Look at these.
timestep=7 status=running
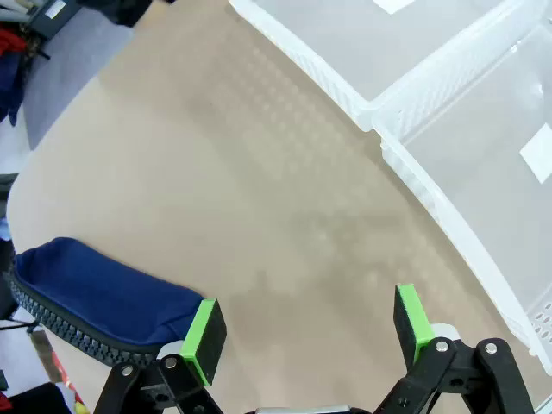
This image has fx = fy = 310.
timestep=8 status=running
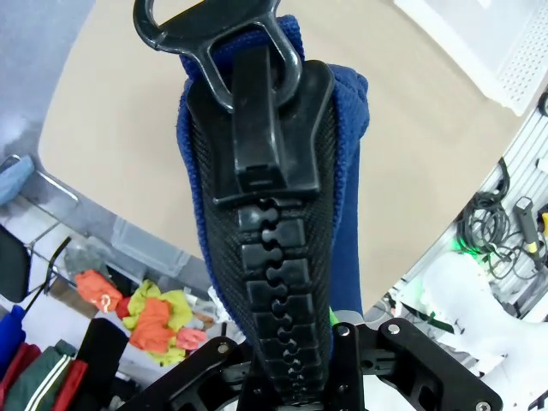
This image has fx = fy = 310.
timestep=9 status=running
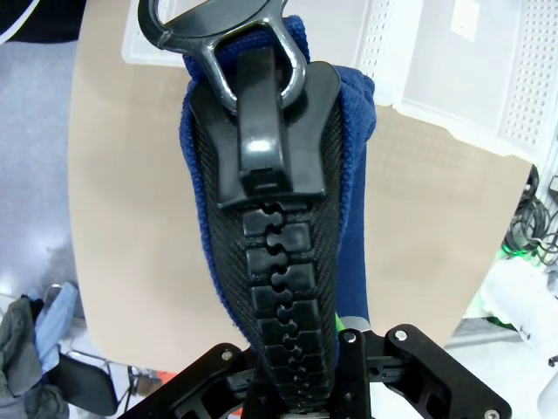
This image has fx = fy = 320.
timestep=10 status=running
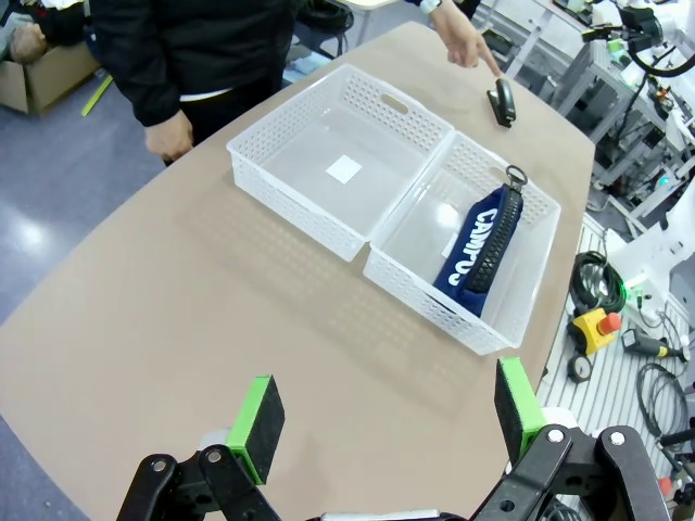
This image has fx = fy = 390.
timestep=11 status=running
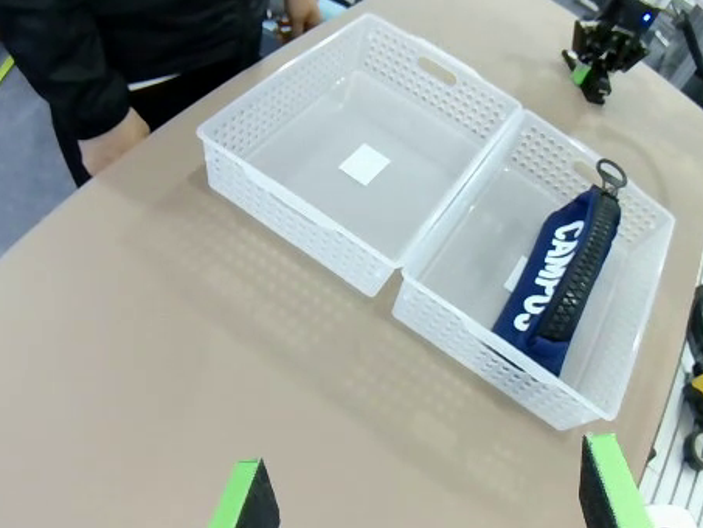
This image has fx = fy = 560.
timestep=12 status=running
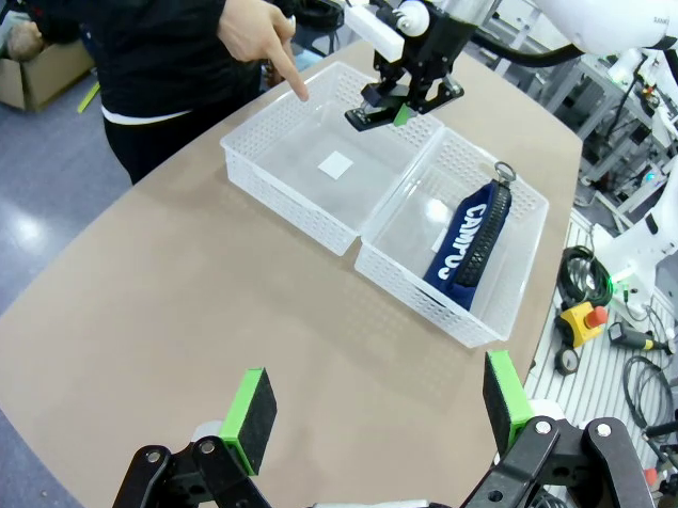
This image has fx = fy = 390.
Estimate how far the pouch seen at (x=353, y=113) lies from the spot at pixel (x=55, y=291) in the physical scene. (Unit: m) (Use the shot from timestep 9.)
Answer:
1.802 meters
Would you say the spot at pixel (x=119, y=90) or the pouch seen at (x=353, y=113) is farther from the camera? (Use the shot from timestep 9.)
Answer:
the spot at pixel (x=119, y=90)
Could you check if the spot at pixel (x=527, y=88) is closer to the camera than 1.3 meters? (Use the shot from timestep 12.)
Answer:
no
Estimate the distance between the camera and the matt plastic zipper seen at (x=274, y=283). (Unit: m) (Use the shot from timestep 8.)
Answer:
0.063 meters
